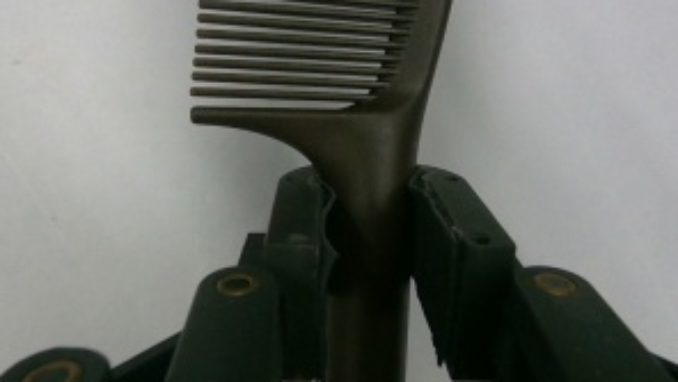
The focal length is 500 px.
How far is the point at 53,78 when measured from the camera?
0.13 metres

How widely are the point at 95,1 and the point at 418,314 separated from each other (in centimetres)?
12.5

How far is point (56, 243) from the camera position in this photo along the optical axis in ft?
0.44

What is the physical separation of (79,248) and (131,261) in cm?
1.4

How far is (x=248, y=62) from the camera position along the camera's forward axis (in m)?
0.09

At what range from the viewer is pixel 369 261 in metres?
0.09

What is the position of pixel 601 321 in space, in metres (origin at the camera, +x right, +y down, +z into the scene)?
(0.032, 0.016, 0.062)

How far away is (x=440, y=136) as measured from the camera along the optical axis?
0.15 m

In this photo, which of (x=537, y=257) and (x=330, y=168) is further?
(x=537, y=257)

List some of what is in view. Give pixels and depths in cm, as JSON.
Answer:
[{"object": "comb", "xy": [347, 30], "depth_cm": 8.7}]

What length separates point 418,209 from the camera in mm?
89

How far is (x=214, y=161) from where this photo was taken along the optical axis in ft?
0.46

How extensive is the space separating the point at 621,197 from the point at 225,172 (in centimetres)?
12.4

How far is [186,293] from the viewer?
140mm

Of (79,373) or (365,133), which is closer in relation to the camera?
(79,373)

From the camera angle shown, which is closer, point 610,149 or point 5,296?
point 5,296

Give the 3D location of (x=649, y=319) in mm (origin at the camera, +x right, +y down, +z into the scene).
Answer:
(100, 41, 164)

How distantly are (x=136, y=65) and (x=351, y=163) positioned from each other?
82 mm
